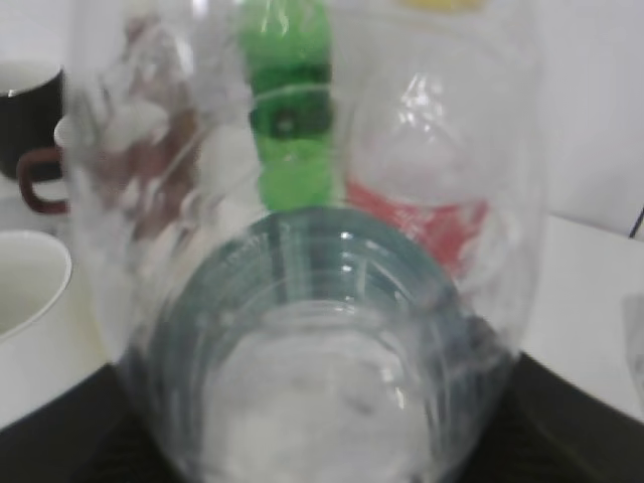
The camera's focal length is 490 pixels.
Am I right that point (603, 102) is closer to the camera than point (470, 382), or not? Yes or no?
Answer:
no
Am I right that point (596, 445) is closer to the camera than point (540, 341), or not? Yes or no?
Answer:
yes
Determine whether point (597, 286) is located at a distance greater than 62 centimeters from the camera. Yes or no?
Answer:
no
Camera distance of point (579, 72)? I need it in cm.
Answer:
33.8 centimeters
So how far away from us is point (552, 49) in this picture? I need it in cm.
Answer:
33.8 centimeters
